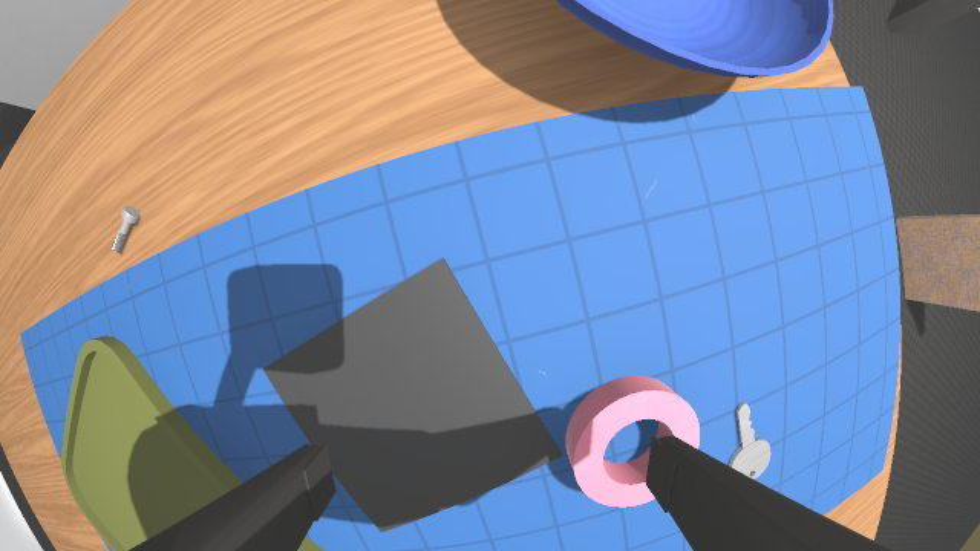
- the tile side relative to gripper (left/right): Left.
- the tray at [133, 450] left or right of hand: Left.
- hand move to the roll of tape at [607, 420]: Right by 0.046 m / up by 0.001 m / forward by 0.034 m.
- lateral move to align with the key: Right by 0.136 m.
- the tile observed depth: 0.157 m.
- the bolt left or right of hand: Left.
- the bolt distance along gripper axis: 0.047 m.
